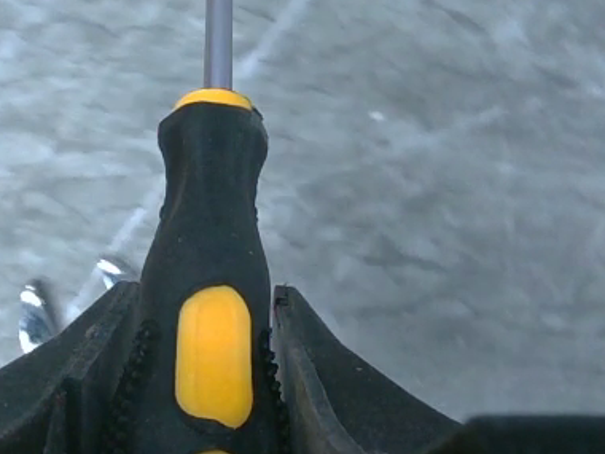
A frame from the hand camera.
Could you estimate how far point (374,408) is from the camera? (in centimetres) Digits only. 8
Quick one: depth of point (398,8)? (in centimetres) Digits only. 26
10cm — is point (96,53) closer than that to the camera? no
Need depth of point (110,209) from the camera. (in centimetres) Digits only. 25
